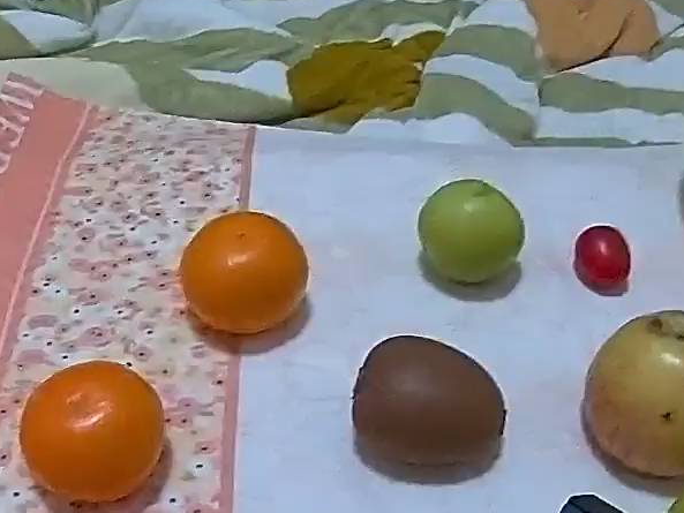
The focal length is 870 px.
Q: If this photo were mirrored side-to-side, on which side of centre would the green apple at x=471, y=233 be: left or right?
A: Left
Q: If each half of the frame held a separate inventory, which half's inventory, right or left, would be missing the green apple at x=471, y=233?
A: Left
